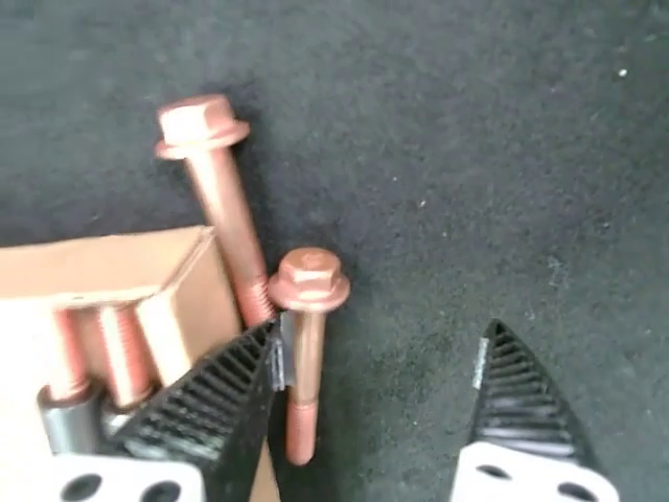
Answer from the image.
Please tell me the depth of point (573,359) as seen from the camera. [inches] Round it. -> 5in
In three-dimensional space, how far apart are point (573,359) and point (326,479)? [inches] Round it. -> 3in
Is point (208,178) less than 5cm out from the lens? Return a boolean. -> False
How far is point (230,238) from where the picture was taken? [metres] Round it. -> 0.11m
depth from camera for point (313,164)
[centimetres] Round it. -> 10cm
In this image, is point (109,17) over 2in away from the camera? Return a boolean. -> True
